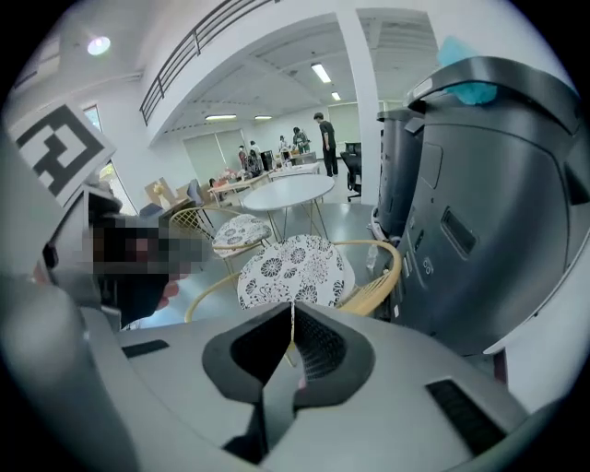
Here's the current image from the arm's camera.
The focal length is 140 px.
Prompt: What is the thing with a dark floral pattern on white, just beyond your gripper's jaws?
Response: It is the seat cushion of a chair.

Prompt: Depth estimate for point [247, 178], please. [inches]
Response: 88.5 inches.

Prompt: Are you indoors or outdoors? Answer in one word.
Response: Indoors

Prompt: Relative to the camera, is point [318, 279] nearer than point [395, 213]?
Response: Yes.

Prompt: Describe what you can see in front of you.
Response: Your gripper points into a bright, white-walled room where chairs with patterned cushions stand by a round white table. Large dark plastic bins are on the right, and a black-and-white square marker is on the left. Several people are in the background near desks, with a railing above them.

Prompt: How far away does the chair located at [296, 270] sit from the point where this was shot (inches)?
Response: 19.4 inches.

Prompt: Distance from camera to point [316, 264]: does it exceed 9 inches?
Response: Yes.

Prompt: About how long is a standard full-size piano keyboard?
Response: A full 88-key piano keyboard is about 1.2 metres long.

